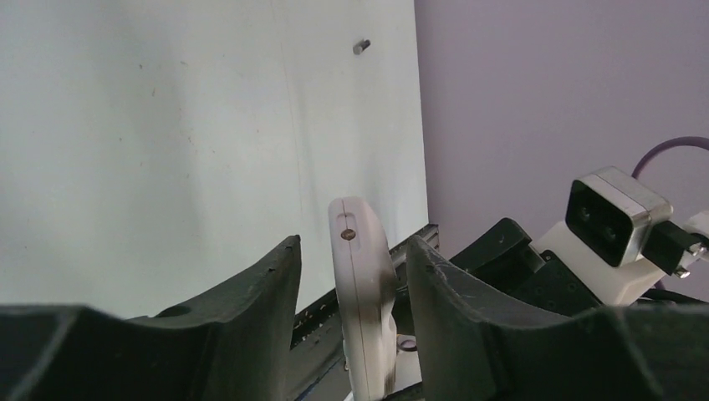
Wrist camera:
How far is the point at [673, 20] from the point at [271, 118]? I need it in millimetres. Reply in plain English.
The straight-line distance between the point at [673, 20] and the point at [271, 118] is 667 mm.

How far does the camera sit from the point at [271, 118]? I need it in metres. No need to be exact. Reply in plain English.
In this image, the depth of the point at [271, 118] is roughly 0.35 m.

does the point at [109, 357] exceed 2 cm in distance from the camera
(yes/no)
yes

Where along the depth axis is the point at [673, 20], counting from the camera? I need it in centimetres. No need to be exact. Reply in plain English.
The distance between the lens and the point at [673, 20] is 58 cm.

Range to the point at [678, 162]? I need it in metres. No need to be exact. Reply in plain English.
The distance from the camera to the point at [678, 162] is 0.60 m.

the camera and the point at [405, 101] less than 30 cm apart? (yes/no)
no

